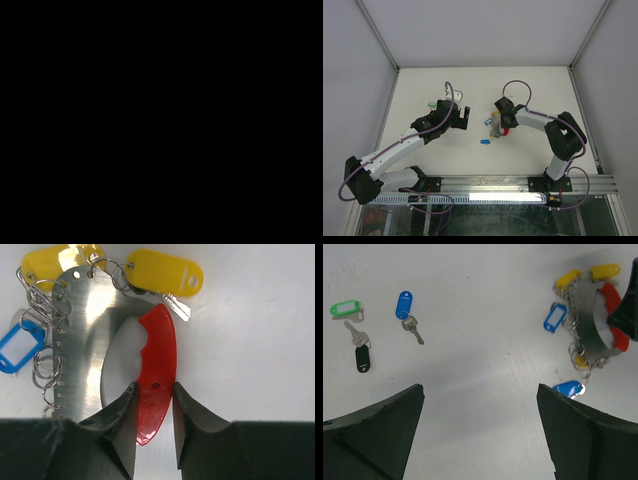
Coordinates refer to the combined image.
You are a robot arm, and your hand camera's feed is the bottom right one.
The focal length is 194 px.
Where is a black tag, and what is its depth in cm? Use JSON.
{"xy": [362, 358], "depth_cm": 30.8}
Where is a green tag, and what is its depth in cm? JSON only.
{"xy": [345, 308], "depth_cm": 31.6}
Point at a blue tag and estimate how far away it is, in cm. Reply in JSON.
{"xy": [404, 305], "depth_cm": 31.8}
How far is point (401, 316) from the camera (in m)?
0.317
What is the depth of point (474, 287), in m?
0.321
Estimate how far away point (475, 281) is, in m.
0.321
